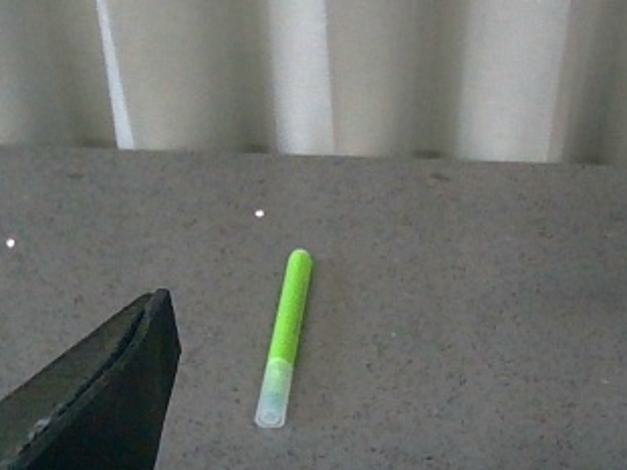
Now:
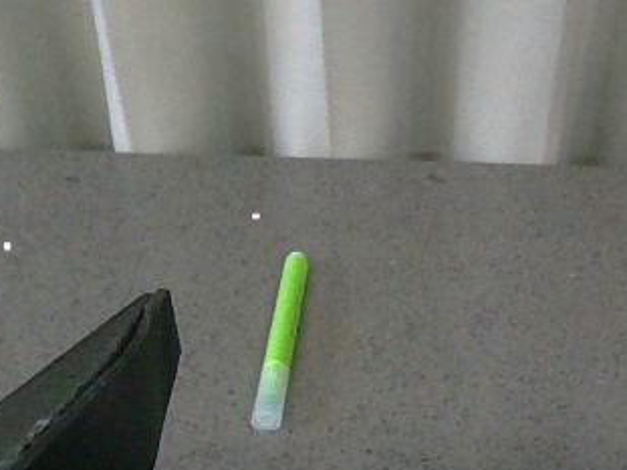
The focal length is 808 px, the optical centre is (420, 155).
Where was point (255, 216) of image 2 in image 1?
[258, 214]
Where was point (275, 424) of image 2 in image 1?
[278, 422]
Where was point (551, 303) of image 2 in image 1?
[555, 302]
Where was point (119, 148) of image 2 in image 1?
[123, 144]
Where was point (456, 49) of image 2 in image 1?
[460, 47]
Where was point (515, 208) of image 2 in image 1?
[518, 207]
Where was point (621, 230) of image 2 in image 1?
[626, 229]
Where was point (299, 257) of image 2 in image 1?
[303, 254]
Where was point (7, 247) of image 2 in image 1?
[10, 243]
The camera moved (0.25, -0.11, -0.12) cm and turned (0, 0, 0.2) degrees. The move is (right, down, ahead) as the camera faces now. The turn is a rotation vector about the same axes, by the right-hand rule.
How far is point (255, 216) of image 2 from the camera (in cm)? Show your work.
Match in image 1: (258, 214)
Lens distortion: small
Without the rotation = (258, 214) rotated by (0, 0, -0.2) degrees = (258, 215)
Shift in x = 258 - 255 = 3 px, too small to triangulate
Estimated depth ~ 58.9 cm
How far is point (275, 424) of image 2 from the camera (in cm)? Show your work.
Match in image 1: (278, 422)
Lens distortion: small
Without the rotation = (278, 422) rotated by (0, 0, -0.2) degrees = (279, 422)
Shift in x = 279 - 275 = 4 px, too small to triangulate
Estimated depth ~ 43.0 cm
